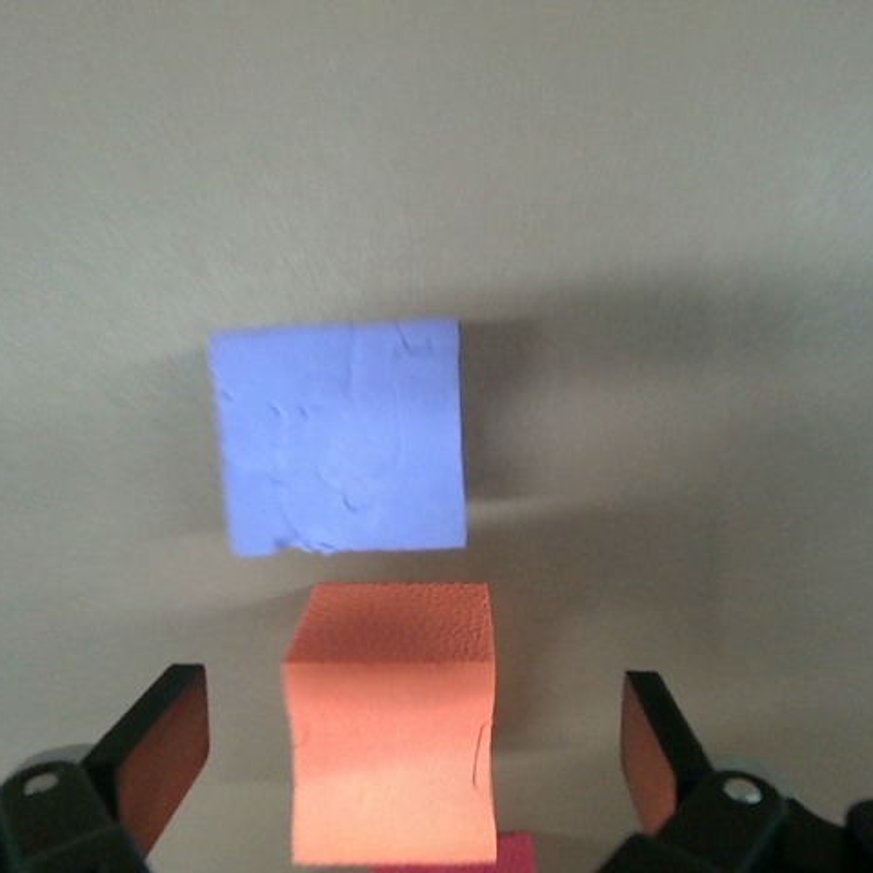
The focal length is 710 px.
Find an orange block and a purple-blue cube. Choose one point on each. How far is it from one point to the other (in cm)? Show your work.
Orange block: pixel (391, 746), depth ≈ 19.2 cm
Purple-blue cube: pixel (342, 439), depth ≈ 18.0 cm
Difference in the image plane ≈ 8.5 cm
Depth difference = 19.2 − 18.0 = 1.2 cm
Distance = √(difference in the image plane² + depth difference²) = √(8.5² + 1.2²) = 8.6 cm
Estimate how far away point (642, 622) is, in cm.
25.2
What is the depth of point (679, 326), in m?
0.234
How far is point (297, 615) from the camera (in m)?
0.250
